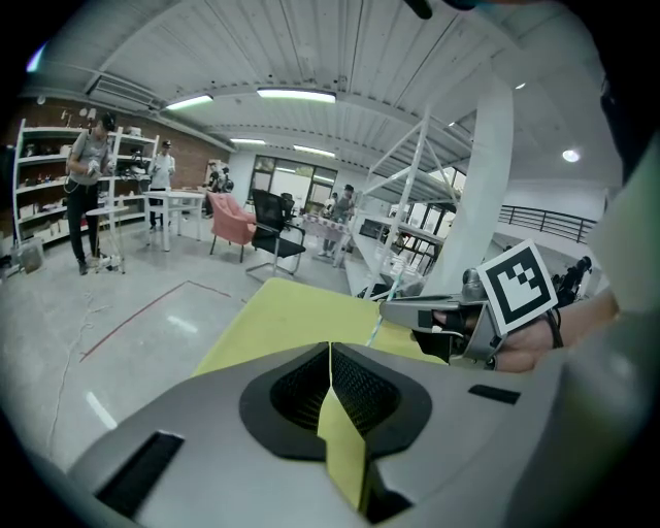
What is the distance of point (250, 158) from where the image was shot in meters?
4.58

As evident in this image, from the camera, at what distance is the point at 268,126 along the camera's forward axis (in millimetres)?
3182

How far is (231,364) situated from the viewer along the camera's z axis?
246 millimetres

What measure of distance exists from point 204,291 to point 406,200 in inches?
75.21

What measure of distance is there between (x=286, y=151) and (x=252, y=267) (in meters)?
4.71

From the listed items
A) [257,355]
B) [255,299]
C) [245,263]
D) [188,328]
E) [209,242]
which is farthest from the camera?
[209,242]

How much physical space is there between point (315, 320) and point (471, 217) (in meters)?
1.17

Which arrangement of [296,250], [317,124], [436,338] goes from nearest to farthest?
[436,338] → [296,250] → [317,124]

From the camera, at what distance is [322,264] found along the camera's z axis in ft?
9.07

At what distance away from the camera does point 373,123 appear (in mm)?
2279

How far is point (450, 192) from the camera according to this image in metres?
0.97

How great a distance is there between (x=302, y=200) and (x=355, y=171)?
2.00 m

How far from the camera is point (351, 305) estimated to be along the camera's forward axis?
1.831 feet

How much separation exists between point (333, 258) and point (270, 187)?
3.67 meters

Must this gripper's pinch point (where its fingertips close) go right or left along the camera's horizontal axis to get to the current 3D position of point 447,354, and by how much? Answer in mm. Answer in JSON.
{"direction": "right", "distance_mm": 147}

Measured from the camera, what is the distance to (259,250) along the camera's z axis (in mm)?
2558

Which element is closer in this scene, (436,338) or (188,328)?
(436,338)

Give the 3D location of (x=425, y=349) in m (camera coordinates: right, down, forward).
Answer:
(0.135, 0.117, 0.182)

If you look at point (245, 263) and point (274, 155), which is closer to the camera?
point (245, 263)

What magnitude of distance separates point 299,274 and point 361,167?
442.3cm

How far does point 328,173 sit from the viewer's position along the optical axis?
469.8 cm

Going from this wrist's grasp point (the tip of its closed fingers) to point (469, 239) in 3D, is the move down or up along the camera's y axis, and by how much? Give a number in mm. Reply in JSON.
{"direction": "up", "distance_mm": 225}

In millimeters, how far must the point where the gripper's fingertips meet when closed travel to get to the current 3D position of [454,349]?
162

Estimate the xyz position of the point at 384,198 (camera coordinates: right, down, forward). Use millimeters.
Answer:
(943, -1133, 2454)

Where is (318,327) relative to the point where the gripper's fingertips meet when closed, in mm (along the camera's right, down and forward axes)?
(-37, 121, 308)

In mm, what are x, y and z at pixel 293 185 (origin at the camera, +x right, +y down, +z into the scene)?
(-1174, -2682, 4832)

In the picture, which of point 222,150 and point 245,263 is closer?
point 245,263
